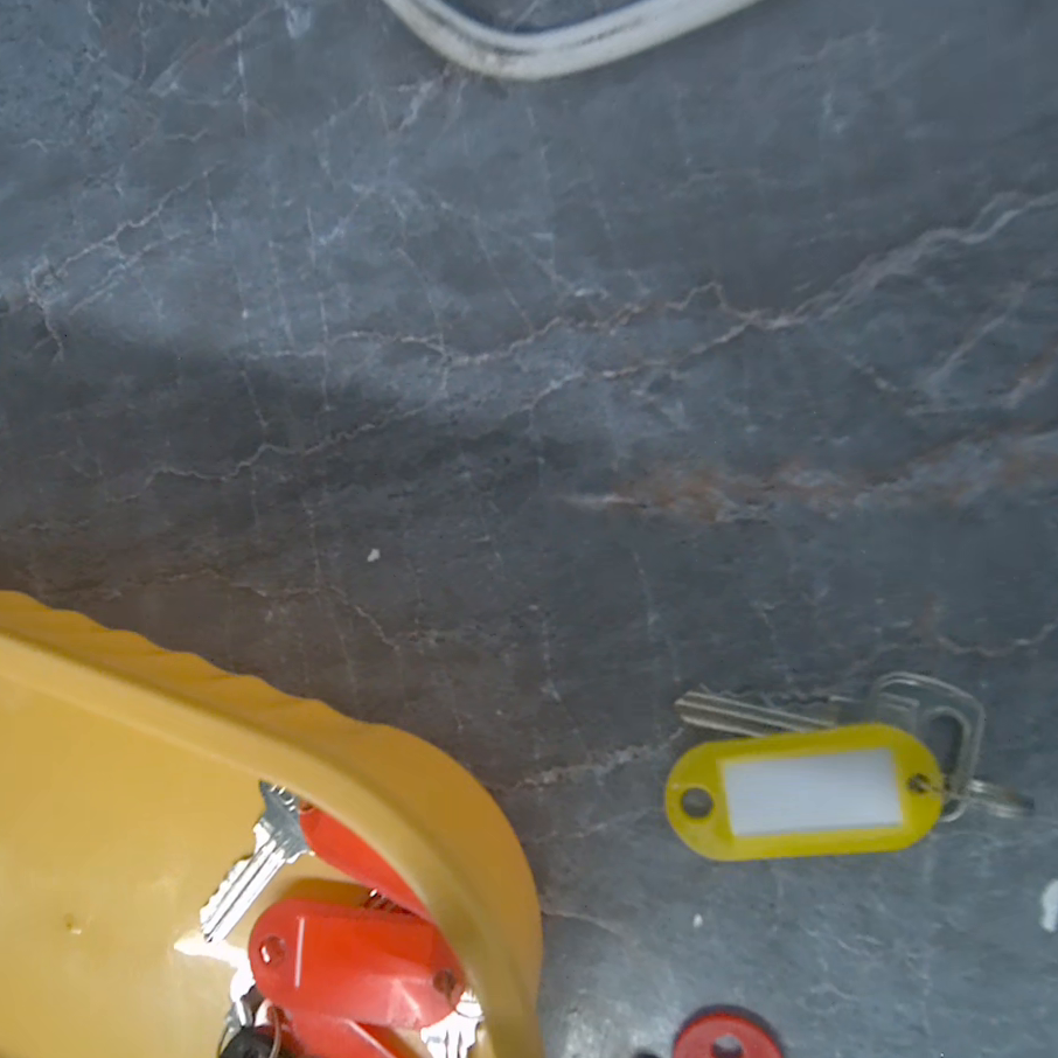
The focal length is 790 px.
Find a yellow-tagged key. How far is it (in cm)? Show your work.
Position in the image: (808, 791)
Opposite edges: (801, 731), (809, 855)
Size in the image = √((809 − 801)² + (855 − 731)²) = 124 px
Actual size ≈ 2.2 cm
Distance = focal length × actual size / size in the image = 790 × 2.2 / 124 = 14.0 cm
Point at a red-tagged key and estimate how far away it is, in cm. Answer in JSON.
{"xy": [341, 961], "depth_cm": 16.6}
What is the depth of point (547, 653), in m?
0.163
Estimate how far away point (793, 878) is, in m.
0.154
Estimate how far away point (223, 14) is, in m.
0.170
